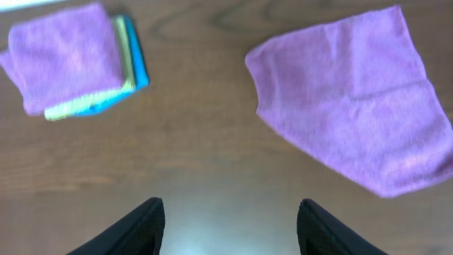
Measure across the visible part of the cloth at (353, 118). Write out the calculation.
Physical span ≈ 28.6 cm
Opposite edges: (327, 24), (374, 192)
Span in the image = √((374 − 327)² + (192 − 24)²) = 174 px
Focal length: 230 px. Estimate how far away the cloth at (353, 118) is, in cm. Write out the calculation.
Depth = focal length × physical span / span in the image = 230 × 28.6 / 174 = 37.8 cm
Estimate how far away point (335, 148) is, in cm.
35.6
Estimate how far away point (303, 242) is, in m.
0.09
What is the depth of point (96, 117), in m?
0.39
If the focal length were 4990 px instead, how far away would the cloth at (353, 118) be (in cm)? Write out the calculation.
Depth = focal length × physical span / span in the image = 4990 × 28.6 / 174 = 820.2 cm
